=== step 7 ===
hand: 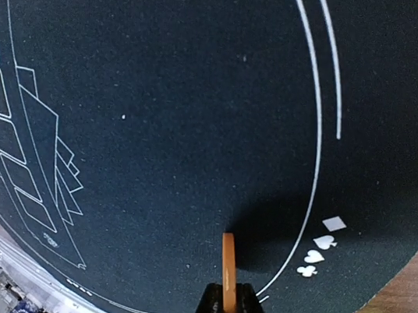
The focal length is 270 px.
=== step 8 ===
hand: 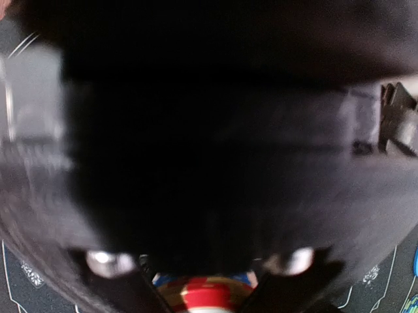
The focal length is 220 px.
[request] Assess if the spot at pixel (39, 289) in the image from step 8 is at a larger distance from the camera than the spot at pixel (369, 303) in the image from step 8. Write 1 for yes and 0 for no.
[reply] 0
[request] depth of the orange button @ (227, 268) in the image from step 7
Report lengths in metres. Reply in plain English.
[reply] Around 0.093 meters.
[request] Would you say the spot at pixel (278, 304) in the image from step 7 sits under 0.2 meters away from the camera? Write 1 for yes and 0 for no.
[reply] 1
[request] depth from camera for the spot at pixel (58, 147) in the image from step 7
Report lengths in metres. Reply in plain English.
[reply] It's about 0.125 meters away.
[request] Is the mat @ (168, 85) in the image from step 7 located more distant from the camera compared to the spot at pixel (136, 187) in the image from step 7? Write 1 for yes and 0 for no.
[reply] 0
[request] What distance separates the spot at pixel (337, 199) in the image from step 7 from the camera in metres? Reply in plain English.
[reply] Roughly 0.082 meters from the viewpoint.
